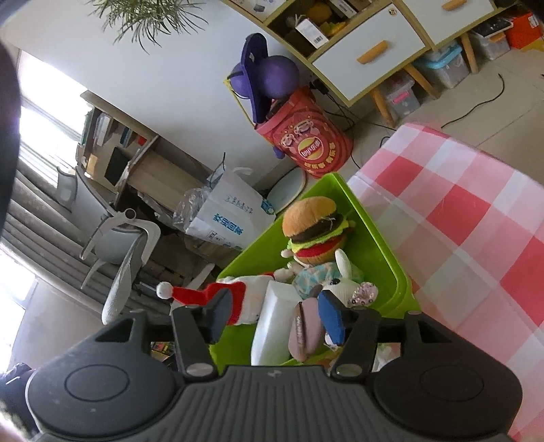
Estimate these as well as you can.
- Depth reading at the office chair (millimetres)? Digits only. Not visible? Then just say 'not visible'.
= 1121
